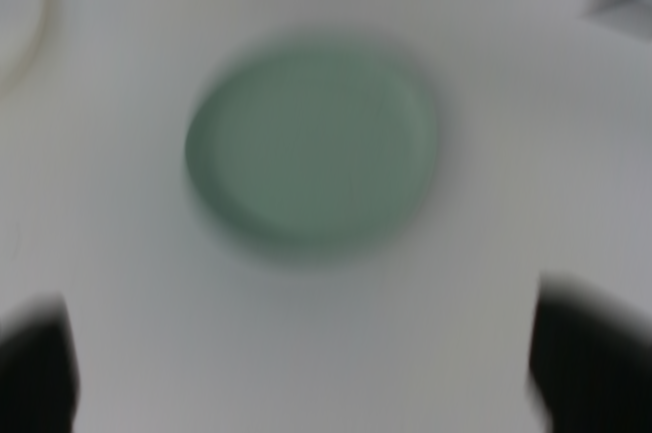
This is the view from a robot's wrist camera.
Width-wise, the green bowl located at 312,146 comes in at 18.4 cm.
